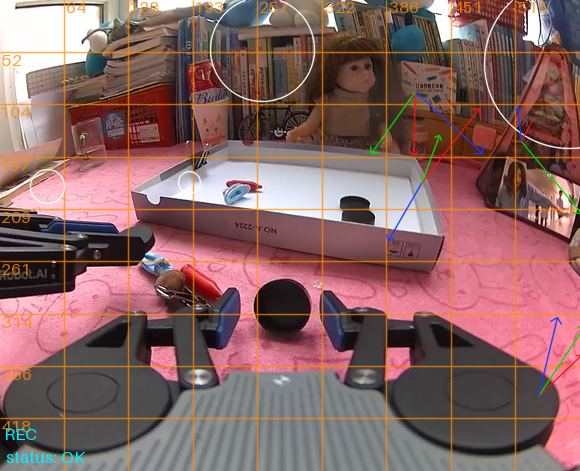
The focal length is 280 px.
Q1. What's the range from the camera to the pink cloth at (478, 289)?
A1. 19.4 centimetres.

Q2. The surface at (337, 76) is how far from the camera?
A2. 41.4 centimetres.

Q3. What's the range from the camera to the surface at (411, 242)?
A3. 20.5 centimetres.

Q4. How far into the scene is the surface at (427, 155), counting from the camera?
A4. 50.2 centimetres.

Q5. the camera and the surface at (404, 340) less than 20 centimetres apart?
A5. Yes.

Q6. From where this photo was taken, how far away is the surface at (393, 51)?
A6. 45.8 centimetres.

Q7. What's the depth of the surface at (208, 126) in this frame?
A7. 52.6 centimetres.

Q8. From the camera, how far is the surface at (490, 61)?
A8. 40.1 centimetres.

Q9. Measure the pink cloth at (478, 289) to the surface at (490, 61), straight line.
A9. 52.9 centimetres.

